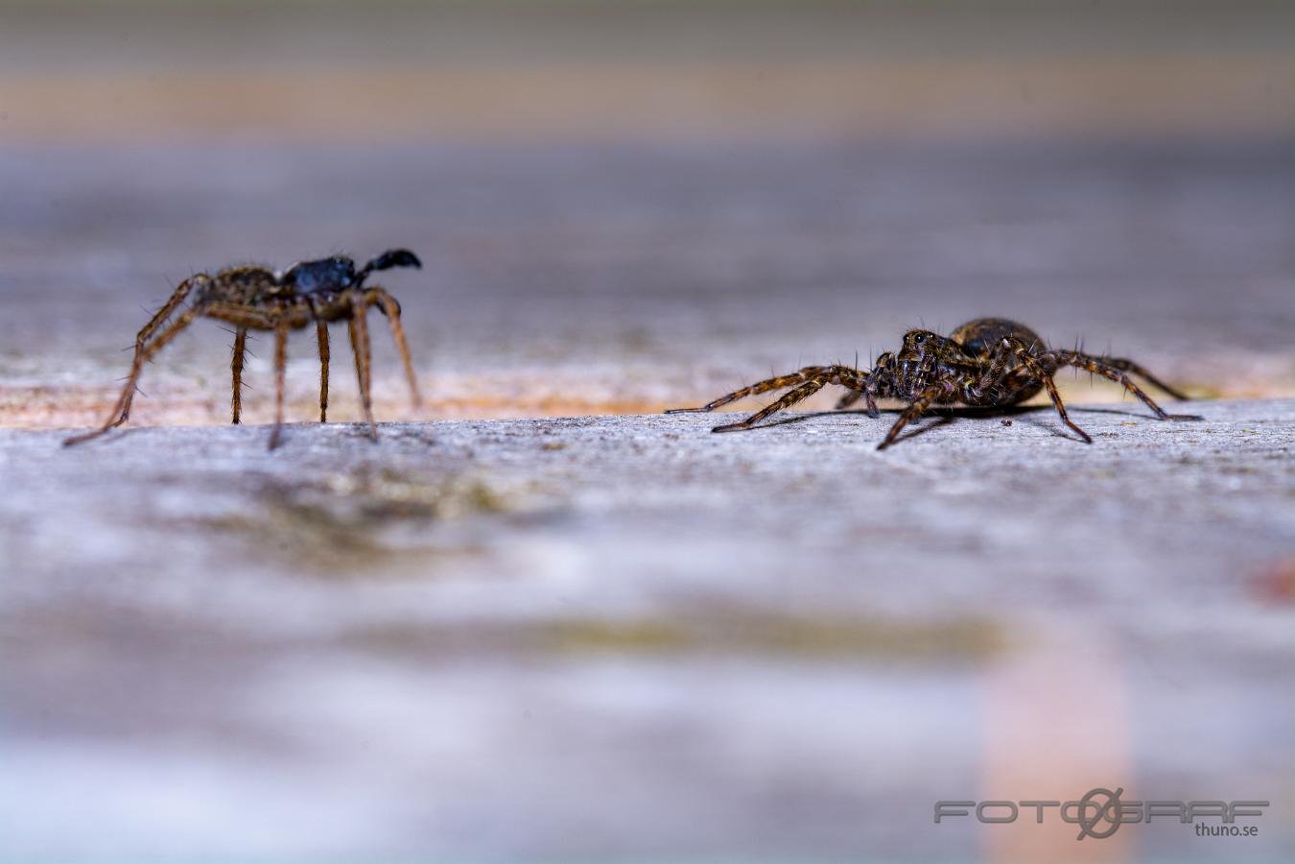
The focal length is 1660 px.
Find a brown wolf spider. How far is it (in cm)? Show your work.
Location: (950, 377)
Endpoints: (666, 412), (1179, 393)
Span in pixels = sqrt((1179 - 666)^2 + (412 - 393)^2) = 513 px
Actual span: about 1.4 cm
Distance from the camera = focal length * actual span / span in pixels = 1660 * 1.4 / 513 = 4.5 cm
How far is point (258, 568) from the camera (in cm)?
3.0
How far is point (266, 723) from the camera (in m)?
0.03
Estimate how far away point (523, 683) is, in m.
0.03
